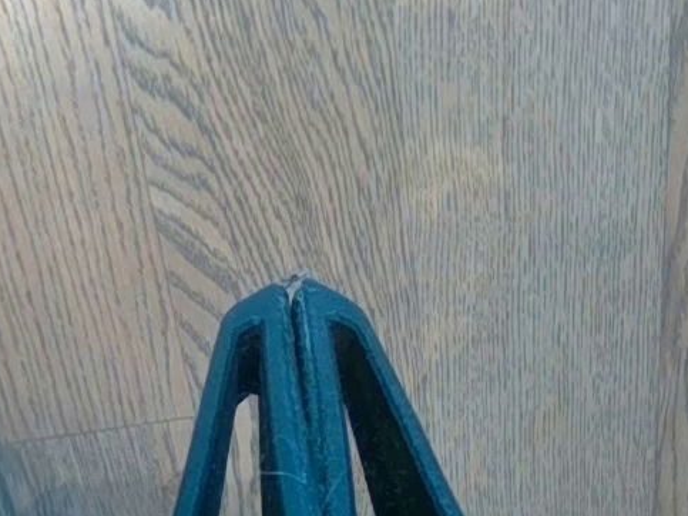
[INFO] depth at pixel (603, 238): 48 centimetres.
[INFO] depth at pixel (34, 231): 45 centimetres.
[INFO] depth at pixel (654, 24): 45 centimetres.
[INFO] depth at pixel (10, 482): 50 centimetres.
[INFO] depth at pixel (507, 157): 47 centimetres.
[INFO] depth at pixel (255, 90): 44 centimetres.
